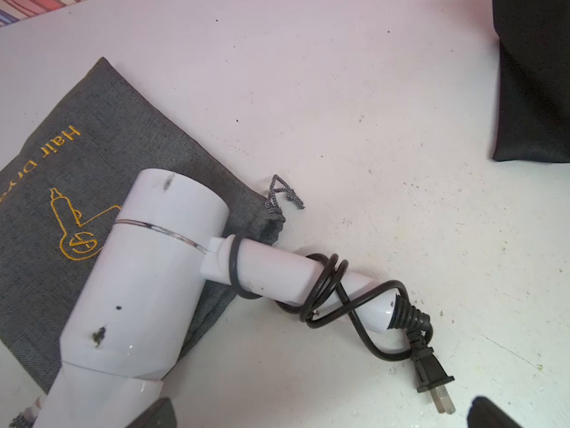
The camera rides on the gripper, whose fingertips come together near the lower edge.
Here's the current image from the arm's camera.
1. How far should the hand move laterally to line up with the grey pouch at pixel (15, 246)? Tell me briefly.
I'd say 8.8 in left.
2. Distance the end effector must still advance to draw level with the grey pouch at pixel (15, 246)? Tell me briefly.
About 5.3 in, forward only.
